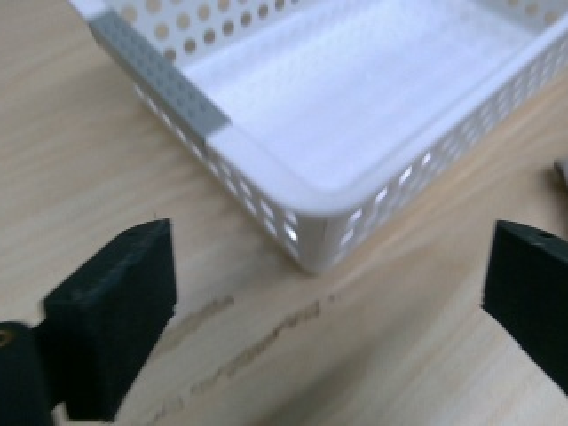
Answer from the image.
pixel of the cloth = cloth not found
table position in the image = (27, 160)
